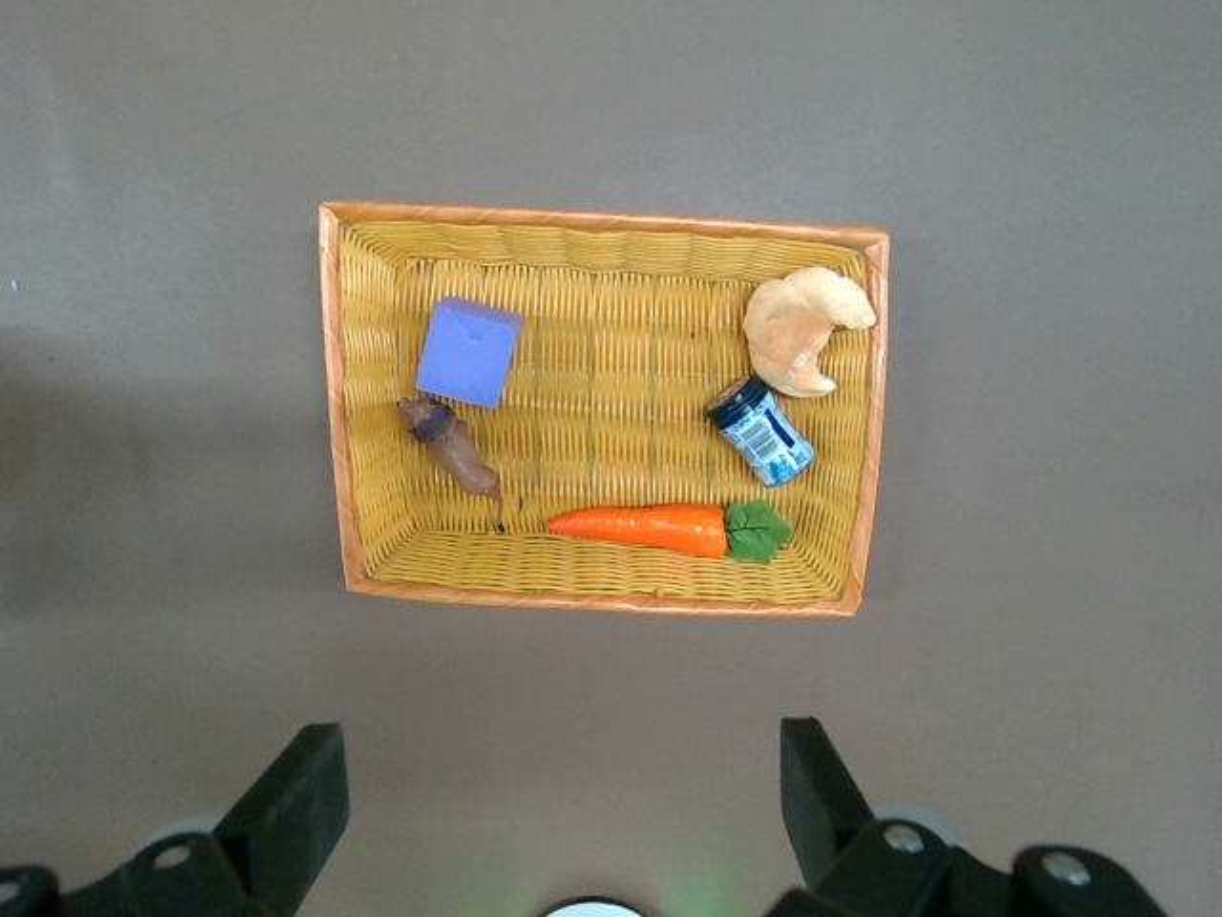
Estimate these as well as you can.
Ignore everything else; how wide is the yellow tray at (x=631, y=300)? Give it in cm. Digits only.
28.2

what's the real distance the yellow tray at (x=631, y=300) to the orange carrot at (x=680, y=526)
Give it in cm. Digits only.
18.0

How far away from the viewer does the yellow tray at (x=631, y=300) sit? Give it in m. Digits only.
0.572

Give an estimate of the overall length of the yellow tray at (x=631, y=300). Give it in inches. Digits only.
15.6

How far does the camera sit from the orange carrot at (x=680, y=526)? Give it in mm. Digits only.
583

